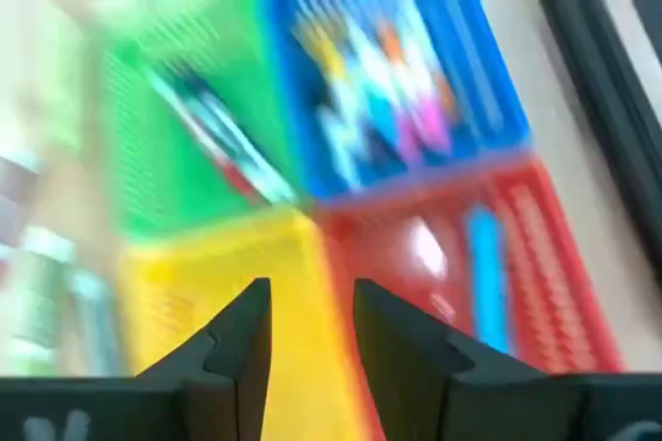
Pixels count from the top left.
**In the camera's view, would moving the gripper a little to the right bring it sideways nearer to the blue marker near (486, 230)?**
Yes.

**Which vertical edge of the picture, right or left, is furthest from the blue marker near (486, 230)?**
Left.

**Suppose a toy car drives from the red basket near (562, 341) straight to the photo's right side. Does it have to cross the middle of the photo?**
No.

